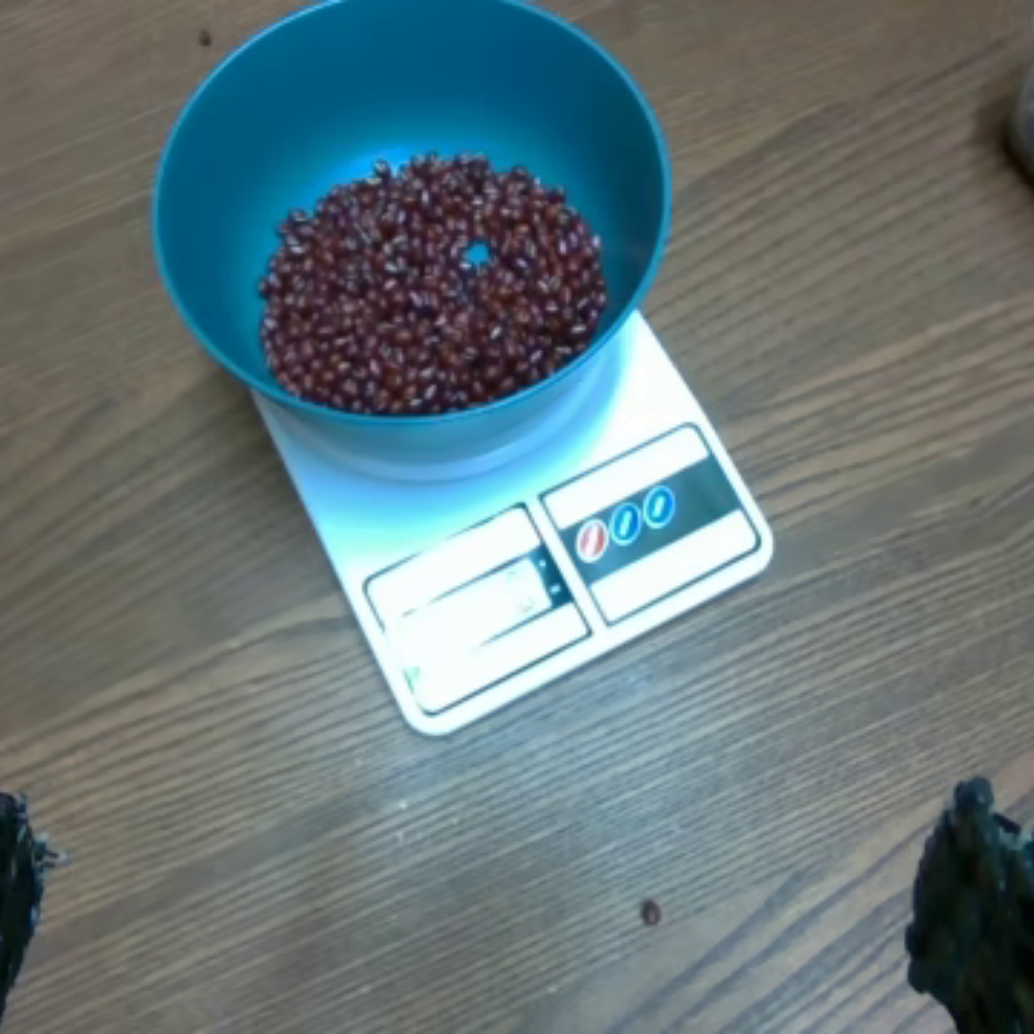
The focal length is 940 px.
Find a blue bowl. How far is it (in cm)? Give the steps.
Position in the image: (369, 81)
Opposite edges: (220, 69), (604, 346)
Span in the image = sqrt((604 - 220)^2 + (346 - 69)^2) = 473 px
Actual span: about 16.3 cm
Depth = focal length * actual span / span in the image = 940 * 16.3 / 473 = 32.4 cm
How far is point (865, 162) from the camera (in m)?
0.424
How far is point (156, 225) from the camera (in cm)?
29.6
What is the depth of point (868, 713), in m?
0.345
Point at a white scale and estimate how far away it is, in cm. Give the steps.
Position in the image: (524, 555)
Opposite edges: (336, 575), (695, 406)
Span in the image = sqrt((695 - 336)^2 + (575 - 406)^2) = 397 px
Actual span: about 15.1 cm
Depth = focal length * actual span / span in the image = 940 * 15.1 / 397 = 35.8 cm
